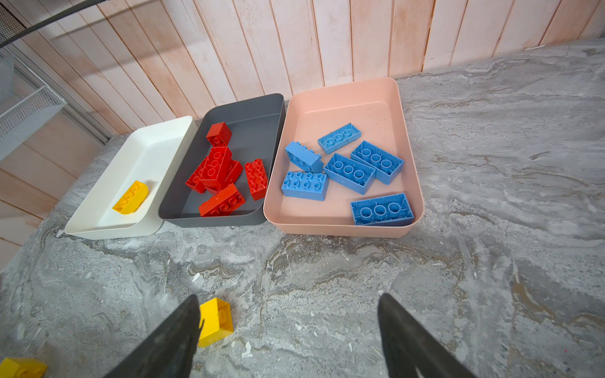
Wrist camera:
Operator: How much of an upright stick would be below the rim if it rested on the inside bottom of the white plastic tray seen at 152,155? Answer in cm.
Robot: 3.9
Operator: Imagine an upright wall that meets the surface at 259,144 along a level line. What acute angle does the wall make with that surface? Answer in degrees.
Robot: 90
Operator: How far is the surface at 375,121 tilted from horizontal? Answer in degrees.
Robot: 1
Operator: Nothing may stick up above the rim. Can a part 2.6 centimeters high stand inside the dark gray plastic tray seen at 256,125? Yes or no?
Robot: yes
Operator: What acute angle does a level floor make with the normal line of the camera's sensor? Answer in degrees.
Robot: 52
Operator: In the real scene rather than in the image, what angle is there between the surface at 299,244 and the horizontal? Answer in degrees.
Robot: 0
